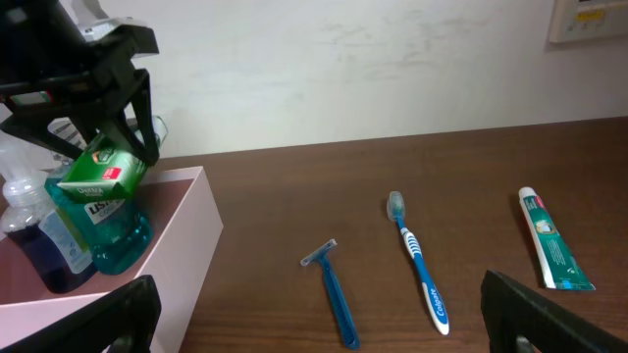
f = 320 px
To separate the toothbrush seen at (395,207) from the teal bottle seen at (112,225) by inserting the gripper between them, on which side of the toothbrush seen at (395,207) does it enter in the image, right or left? left
If a vertical line swept across the image from left to right, which would it hit last: the toothbrush seen at (395,207) or the teal bottle seen at (112,225)? the toothbrush
